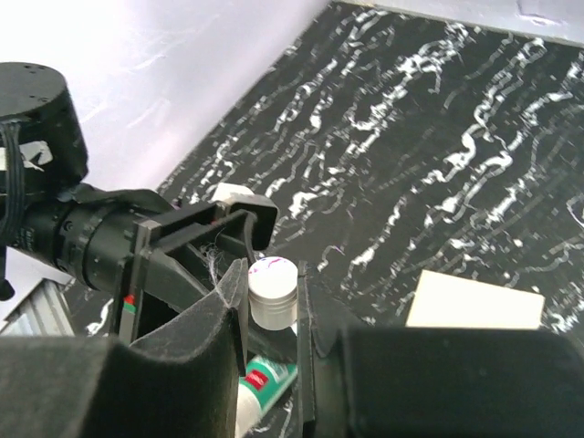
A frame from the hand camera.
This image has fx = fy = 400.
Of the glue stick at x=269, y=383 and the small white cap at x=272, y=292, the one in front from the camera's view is the small white cap.
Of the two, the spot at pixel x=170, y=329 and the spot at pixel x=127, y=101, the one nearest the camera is the spot at pixel x=170, y=329.
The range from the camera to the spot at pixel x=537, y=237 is 0.380m.
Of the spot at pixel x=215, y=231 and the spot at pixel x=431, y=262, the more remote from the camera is the spot at pixel x=431, y=262.
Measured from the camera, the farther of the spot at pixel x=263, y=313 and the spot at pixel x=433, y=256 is the spot at pixel x=433, y=256.
